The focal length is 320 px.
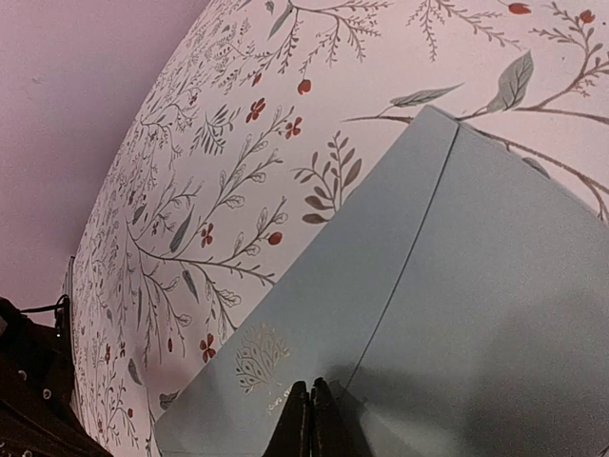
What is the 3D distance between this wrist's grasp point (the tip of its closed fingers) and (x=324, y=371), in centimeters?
0.9

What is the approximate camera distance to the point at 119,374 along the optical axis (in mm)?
216

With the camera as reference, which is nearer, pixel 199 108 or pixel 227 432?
pixel 227 432

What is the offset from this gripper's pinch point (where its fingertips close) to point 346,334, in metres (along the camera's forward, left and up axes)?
(0.005, -0.012, 0.018)

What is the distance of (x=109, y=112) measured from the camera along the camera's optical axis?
48.1 cm

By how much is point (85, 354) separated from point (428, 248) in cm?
40.0

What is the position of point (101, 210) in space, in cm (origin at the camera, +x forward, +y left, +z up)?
(42.8, 31.2, 2.4)

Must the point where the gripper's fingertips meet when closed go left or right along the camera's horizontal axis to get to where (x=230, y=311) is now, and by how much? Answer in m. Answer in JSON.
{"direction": "left", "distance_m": 0.035}

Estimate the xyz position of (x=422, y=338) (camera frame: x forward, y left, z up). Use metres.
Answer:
(0.082, -0.032, -0.031)

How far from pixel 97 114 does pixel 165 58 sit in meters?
0.157

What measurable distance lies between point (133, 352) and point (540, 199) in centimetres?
25.4

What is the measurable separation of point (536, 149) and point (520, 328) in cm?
5.0

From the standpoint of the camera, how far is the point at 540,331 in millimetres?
61

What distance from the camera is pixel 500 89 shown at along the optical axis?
87 millimetres

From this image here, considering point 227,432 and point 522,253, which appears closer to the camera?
point 522,253

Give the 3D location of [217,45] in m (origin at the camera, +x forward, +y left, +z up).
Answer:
(0.294, 0.092, 0.189)

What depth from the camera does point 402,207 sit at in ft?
0.328

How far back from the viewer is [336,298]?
0.106 meters

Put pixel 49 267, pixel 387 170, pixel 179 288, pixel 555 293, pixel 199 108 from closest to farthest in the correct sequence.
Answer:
1. pixel 555 293
2. pixel 387 170
3. pixel 179 288
4. pixel 199 108
5. pixel 49 267

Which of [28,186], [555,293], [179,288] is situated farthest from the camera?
[28,186]

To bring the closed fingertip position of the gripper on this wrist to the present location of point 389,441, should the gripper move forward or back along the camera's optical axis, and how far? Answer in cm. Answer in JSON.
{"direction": "back", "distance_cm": 1.7}

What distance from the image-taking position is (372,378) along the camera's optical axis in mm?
88

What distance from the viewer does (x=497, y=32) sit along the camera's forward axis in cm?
9.2

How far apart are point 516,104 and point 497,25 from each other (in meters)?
0.040

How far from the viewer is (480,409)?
0.211 feet

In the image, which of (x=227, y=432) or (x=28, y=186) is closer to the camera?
(x=227, y=432)

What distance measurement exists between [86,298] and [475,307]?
0.445 meters
